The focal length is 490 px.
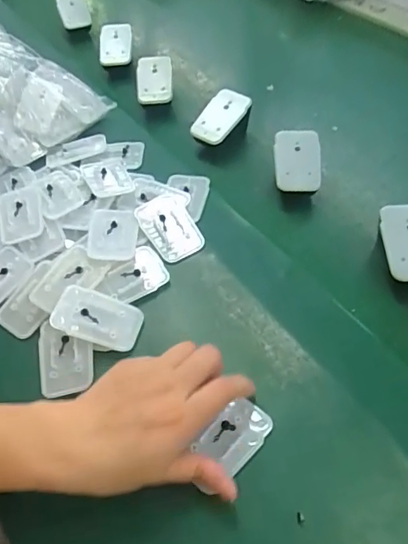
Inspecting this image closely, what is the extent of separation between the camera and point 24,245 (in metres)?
0.449

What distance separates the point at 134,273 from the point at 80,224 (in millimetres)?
81

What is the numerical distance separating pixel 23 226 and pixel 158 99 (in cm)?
22.7

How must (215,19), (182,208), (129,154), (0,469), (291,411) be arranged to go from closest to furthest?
(0,469)
(291,411)
(182,208)
(129,154)
(215,19)

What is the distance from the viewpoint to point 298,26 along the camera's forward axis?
0.728 m

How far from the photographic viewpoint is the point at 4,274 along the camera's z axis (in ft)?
1.426

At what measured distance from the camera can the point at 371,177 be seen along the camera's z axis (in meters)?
0.733

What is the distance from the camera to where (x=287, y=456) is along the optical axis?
335mm

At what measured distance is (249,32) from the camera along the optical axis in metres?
0.799

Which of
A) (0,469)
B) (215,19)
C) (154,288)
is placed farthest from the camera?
(215,19)

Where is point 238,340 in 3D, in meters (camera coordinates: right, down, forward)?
(0.027, 0.054, 0.391)

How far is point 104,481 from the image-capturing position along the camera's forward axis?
0.289m

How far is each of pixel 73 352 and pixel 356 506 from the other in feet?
0.733

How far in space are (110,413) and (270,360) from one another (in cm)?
13.6

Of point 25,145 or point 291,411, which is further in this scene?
point 25,145

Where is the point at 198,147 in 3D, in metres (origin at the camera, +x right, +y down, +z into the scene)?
(-0.006, -0.134, 0.540)

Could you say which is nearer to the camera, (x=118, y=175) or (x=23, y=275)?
(x=23, y=275)

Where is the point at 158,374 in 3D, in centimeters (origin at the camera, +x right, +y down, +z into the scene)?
(-3.0, 6.7, 31.9)

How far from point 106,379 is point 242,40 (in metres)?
0.689

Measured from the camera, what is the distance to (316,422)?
350mm

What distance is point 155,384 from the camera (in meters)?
0.313

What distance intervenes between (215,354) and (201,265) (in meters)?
0.124

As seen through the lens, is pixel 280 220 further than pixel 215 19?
No
